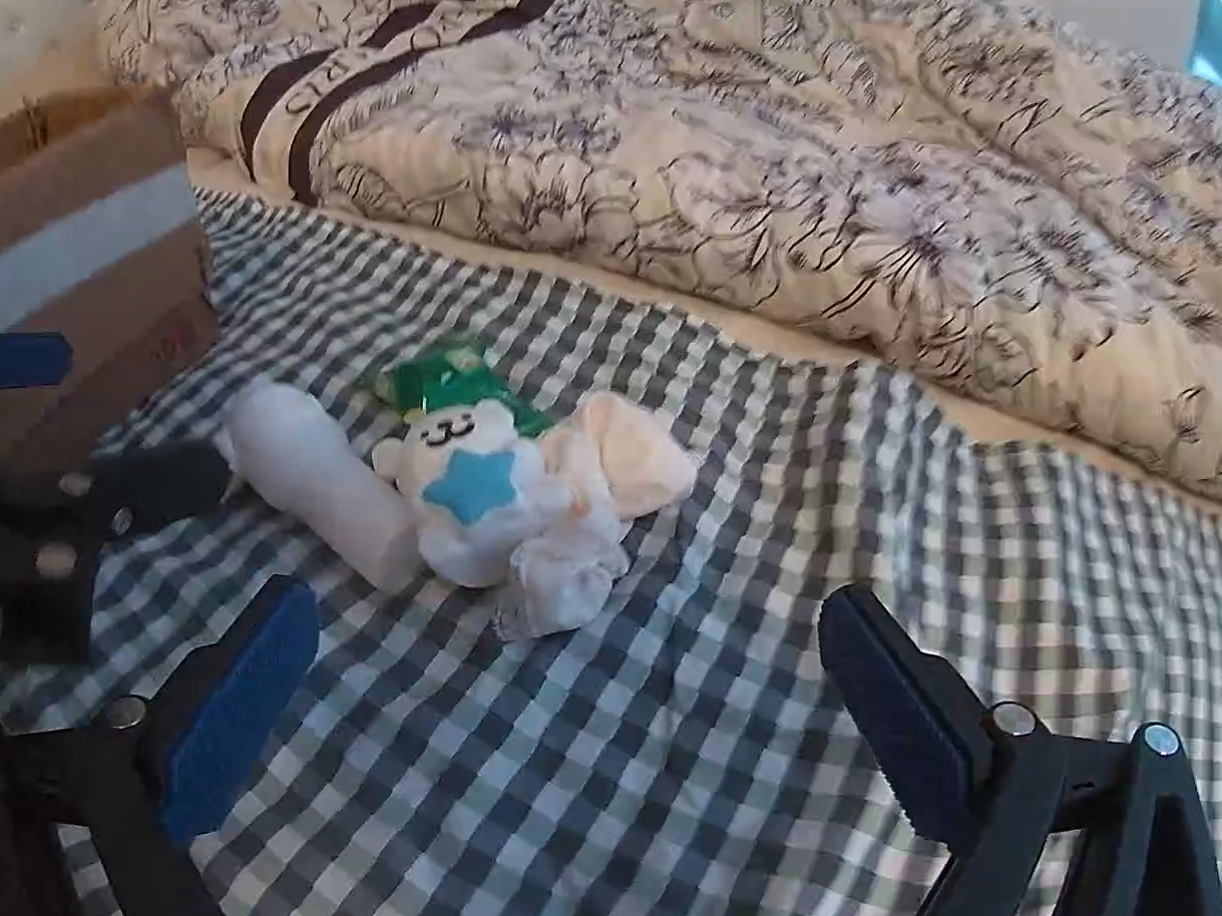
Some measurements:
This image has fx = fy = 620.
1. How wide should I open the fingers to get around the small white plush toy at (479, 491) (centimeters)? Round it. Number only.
4
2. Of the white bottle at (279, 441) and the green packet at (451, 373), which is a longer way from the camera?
green packet
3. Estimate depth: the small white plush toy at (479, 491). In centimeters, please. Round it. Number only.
18
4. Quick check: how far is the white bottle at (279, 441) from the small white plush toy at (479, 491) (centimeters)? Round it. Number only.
9
